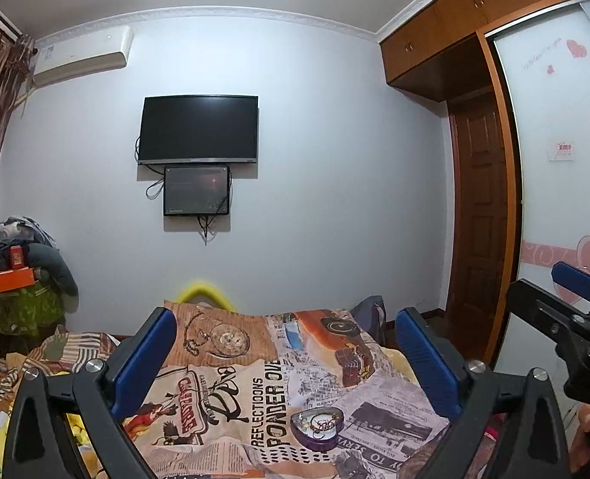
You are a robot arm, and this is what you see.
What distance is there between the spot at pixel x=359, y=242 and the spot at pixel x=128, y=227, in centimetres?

Roughly 154.7 cm.

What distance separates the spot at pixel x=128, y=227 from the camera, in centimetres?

About 137.7 cm.

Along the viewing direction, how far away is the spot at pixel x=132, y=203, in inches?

54.0 in.

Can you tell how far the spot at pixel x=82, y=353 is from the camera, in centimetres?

Depth: 74.8 cm.

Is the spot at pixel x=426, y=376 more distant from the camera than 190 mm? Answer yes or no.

no

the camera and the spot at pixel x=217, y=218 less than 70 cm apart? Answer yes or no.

no

